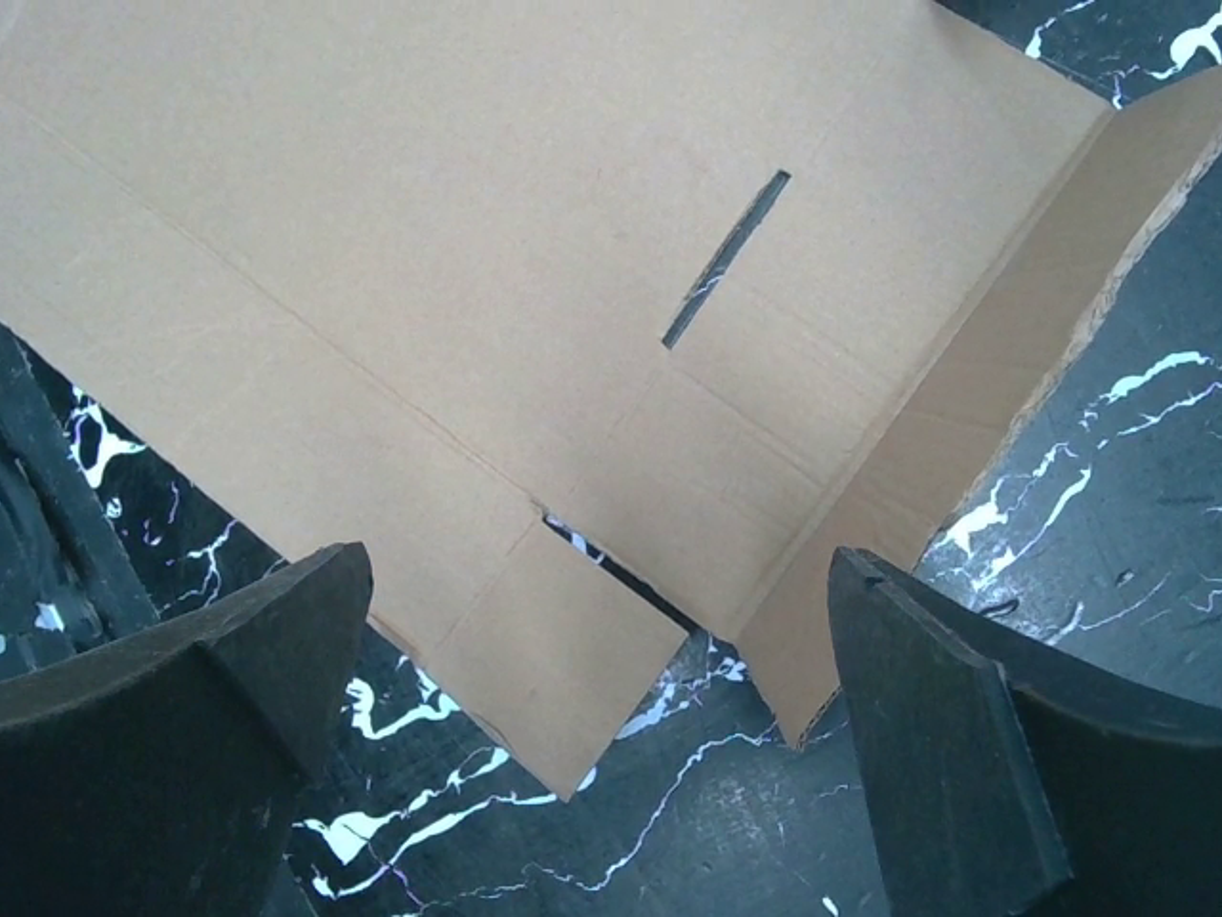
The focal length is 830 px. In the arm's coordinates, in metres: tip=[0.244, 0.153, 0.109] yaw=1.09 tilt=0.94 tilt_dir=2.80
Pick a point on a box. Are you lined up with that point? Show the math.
Box: pixel (344, 224)
Spot straight below the gripper: (667, 544)
Error right in the image ~ -0.102 m
Error up in the image ~ 0.102 m
Image right, in the arm's axes = (cos(yaw), sin(yaw)) = (cos(1.09), sin(1.09)) = (0.462, 0.887)
Image up, in the arm's axes = (-sin(yaw), cos(yaw)) = (-0.887, 0.462)
Move = error right * image right + error up * image up = -0.102 * (0.462, 0.887) + 0.102 * (-0.887, 0.462) = (-0.138, -0.043) m
New position = tip + move = (0.244, 0.153) + (-0.138, -0.043) = (0.106, 0.110) m
Length of the move = sqrt((-0.138)**2 + (-0.043)**2) = 0.145 m
Lined up (within 0.02 m)? 0.145 >= 0.02, so no
